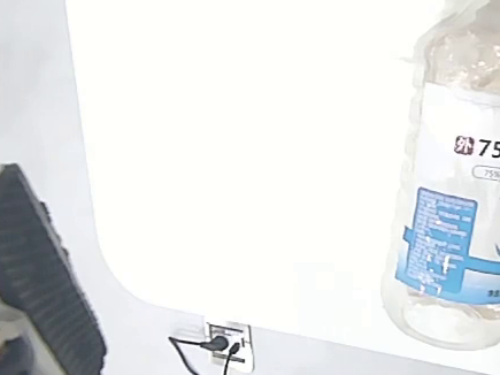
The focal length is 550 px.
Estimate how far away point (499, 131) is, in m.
0.216
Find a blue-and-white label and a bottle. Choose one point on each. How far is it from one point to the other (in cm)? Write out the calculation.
Blue-and-white label: at (485, 152), depth ≈ 21.9 cm
Bottle: at (495, 67), depth ≈ 21.2 cm
Offset in the image plane ≈ 3.3 cm
Depth offset = 21.9 − 21.2 = 0.7 cm
Total distance = √(offset in the image plane² + depth offset²) = √(3.3² + 0.7²) = 3.4 cm
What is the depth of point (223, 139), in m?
0.338
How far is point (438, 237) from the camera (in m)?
0.232
